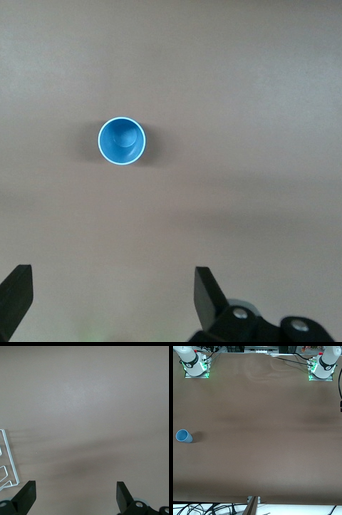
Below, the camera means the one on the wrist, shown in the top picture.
fingertip distance (the cup near [122, 141]) (millimeters) ... 412
